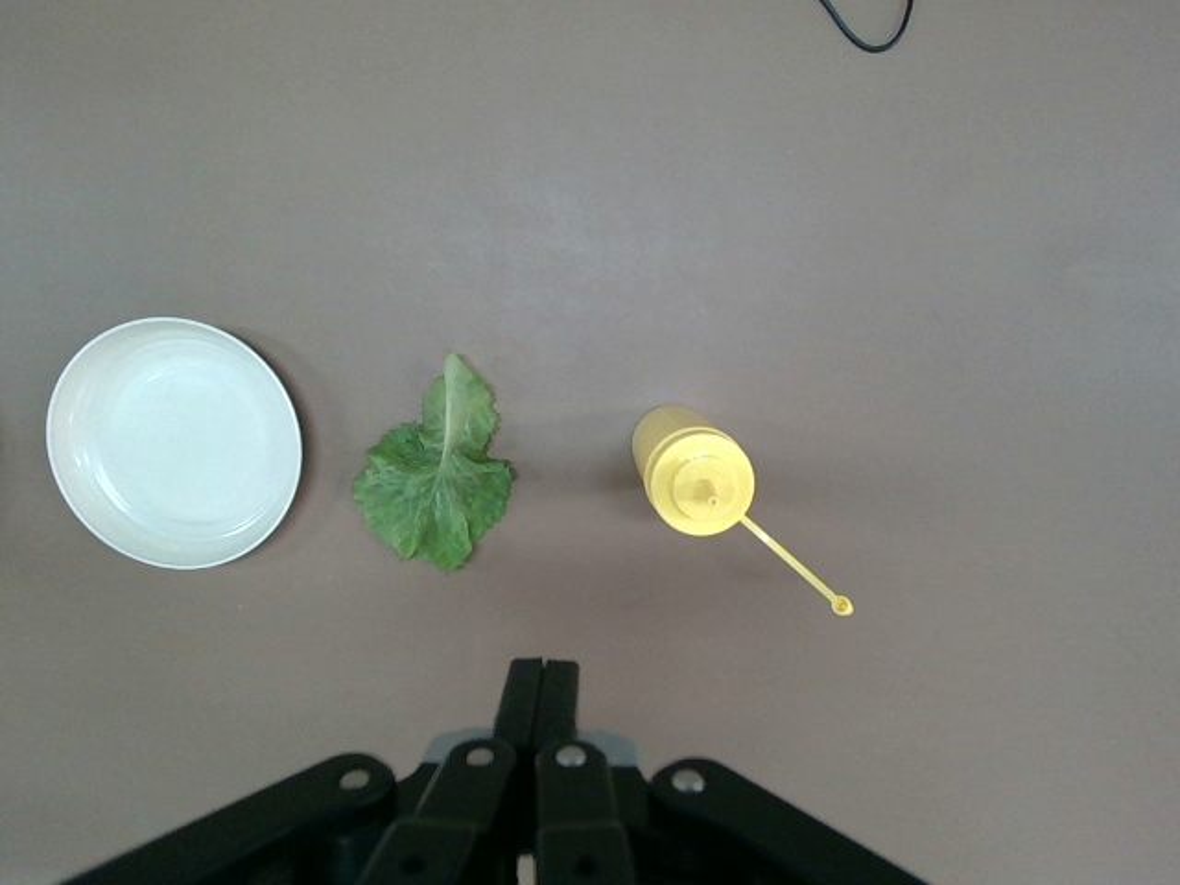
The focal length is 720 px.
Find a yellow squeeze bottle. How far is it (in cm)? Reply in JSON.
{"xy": [694, 474], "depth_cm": 40.9}
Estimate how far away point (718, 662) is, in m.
0.604
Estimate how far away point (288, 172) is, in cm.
54.6
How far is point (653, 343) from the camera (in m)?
0.566
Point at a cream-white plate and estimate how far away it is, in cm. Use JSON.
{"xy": [176, 443], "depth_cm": 56.9}
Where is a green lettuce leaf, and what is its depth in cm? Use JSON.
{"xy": [437, 485], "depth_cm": 56.1}
